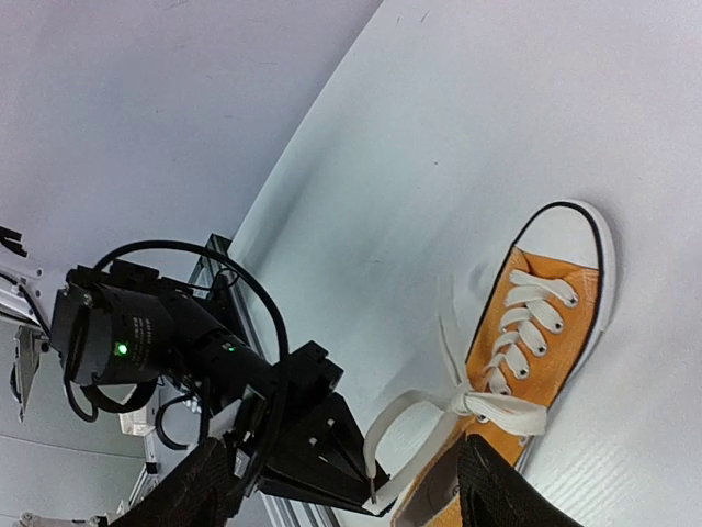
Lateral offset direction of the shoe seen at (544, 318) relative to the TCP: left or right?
right
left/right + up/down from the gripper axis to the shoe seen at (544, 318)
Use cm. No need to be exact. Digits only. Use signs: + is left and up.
-11, -3
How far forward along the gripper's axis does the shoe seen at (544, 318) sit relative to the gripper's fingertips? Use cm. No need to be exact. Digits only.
10
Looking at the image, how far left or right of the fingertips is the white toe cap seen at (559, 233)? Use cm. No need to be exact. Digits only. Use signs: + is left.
-13
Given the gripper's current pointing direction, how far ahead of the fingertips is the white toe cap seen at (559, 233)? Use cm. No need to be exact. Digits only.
13
